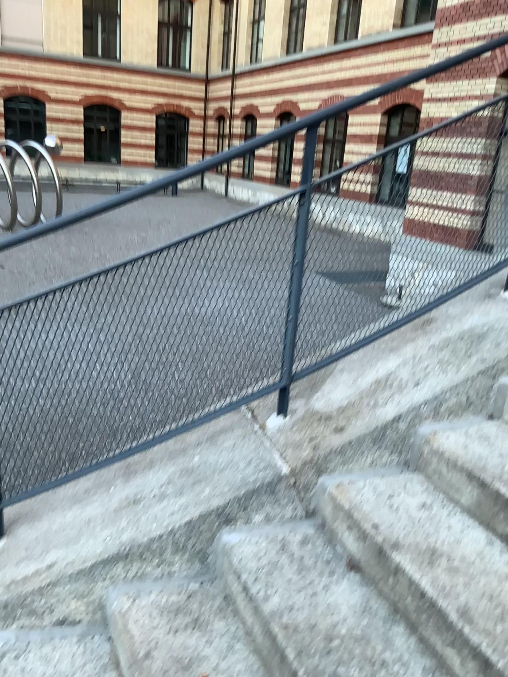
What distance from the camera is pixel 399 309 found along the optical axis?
2045 mm

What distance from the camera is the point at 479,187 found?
79.1 inches

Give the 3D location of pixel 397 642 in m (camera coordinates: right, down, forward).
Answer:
(0.34, 0.74, 1.34)

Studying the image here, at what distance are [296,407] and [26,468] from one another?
36.6 inches

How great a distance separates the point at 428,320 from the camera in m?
2.23

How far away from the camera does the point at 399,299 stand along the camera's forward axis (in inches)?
79.4

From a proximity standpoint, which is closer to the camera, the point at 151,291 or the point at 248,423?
the point at 151,291

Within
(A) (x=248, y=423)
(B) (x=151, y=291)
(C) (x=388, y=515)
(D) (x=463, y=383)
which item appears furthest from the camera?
(A) (x=248, y=423)

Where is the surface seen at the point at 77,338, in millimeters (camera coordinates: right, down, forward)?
(-541, 23, 1726)

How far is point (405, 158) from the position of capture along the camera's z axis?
5.99ft

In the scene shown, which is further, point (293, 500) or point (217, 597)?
point (293, 500)

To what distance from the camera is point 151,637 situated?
151cm

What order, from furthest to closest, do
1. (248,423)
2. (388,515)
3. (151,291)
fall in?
(248,423), (151,291), (388,515)

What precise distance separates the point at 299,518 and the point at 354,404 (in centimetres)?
41

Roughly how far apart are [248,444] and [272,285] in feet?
1.77

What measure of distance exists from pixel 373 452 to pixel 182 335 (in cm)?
72

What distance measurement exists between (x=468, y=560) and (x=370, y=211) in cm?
108

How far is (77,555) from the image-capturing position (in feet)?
5.40

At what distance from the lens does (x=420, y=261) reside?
199 cm

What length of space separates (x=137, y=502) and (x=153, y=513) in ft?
0.33

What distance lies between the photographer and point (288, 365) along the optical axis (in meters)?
1.96

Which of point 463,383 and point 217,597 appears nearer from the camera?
point 217,597

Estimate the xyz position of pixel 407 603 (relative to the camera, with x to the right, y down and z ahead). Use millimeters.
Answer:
(386, 680, 1406)
